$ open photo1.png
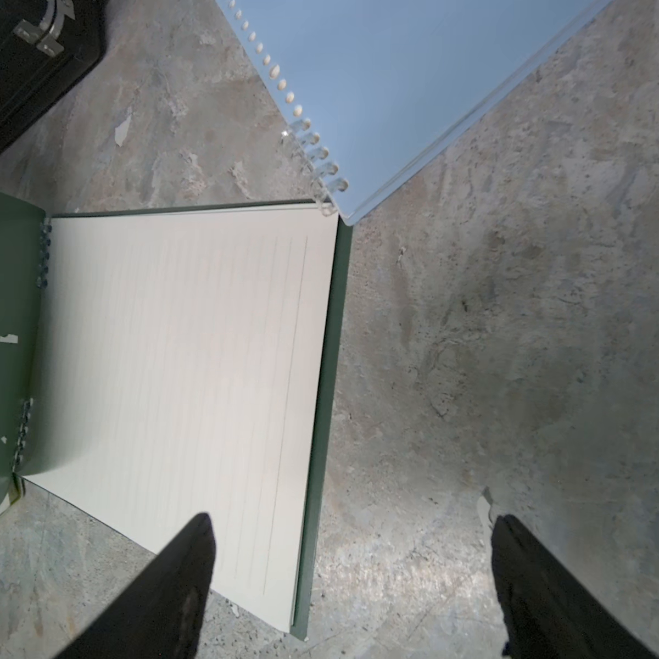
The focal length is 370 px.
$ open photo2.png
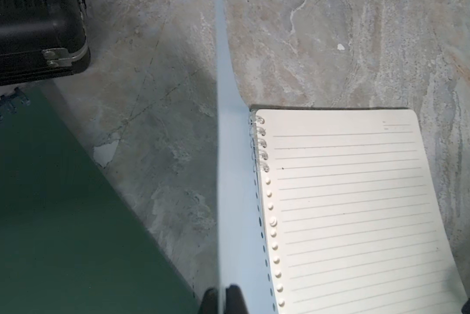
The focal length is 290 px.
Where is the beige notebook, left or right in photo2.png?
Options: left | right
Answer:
right
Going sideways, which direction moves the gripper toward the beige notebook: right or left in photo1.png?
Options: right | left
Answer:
left
